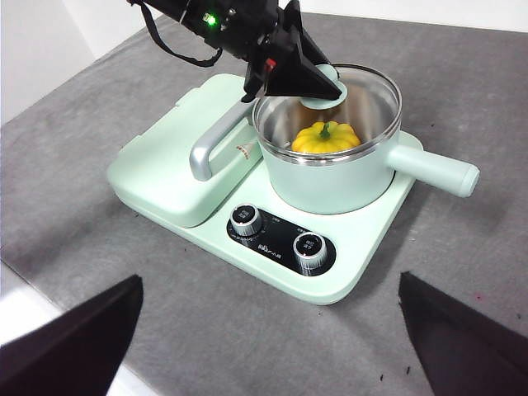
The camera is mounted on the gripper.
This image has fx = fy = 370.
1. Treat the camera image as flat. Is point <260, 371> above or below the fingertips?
Point <260, 371> appears below the fingertips in the camera image.
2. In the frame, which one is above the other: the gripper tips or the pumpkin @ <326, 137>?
In the frame, the pumpkin @ <326, 137> is above the gripper tips.
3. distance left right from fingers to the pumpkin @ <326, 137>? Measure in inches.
It's 2.5 inches right.
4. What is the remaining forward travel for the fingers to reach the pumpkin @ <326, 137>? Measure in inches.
About 12.4 inches, forward only.
